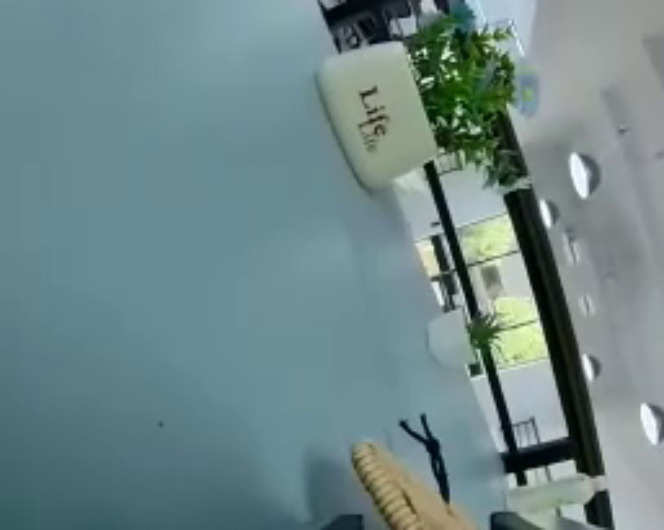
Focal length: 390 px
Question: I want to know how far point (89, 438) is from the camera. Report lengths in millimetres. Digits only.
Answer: 79

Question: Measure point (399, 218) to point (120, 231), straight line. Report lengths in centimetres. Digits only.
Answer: 40.5

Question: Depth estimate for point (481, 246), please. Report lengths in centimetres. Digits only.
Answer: 587.9

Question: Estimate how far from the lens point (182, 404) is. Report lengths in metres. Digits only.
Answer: 0.108

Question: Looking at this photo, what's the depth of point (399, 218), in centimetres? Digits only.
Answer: 48.6

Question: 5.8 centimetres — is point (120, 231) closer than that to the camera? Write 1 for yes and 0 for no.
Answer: 0

